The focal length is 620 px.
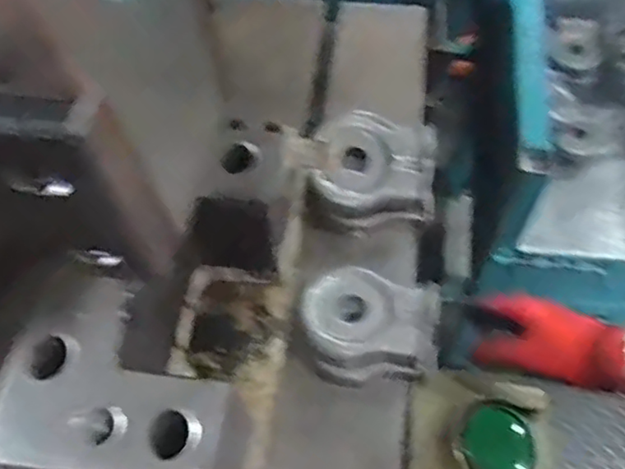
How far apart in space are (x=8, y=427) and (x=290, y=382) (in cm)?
26.1

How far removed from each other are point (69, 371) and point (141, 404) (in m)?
0.050

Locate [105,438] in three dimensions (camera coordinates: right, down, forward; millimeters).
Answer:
(-113, 112, 352)

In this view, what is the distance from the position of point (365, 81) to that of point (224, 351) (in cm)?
41.4

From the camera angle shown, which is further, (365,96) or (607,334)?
(365,96)

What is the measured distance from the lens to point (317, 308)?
58.6 cm

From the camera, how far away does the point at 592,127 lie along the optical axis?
3.940ft

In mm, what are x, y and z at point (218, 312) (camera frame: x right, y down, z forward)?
(-88, 73, 598)

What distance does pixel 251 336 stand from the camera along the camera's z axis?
1.911ft

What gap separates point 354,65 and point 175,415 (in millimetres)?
570

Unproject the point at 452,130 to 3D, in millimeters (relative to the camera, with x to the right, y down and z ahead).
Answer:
(380, -282, 1667)

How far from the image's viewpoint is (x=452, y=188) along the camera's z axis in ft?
5.487

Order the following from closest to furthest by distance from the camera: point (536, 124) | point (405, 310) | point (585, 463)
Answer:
point (585, 463), point (405, 310), point (536, 124)

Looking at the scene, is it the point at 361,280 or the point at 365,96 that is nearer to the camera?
the point at 361,280

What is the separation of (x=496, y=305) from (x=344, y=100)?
0.374m

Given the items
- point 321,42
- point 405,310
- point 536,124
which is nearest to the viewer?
point 405,310

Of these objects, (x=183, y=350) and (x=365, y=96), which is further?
(x=365, y=96)

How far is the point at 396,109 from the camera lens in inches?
32.19

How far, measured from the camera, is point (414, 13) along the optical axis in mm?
800

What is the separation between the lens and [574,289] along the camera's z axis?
0.992m

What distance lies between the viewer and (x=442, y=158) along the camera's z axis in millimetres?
1742

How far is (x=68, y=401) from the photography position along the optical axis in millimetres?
364

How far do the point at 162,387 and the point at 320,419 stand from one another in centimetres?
23.1
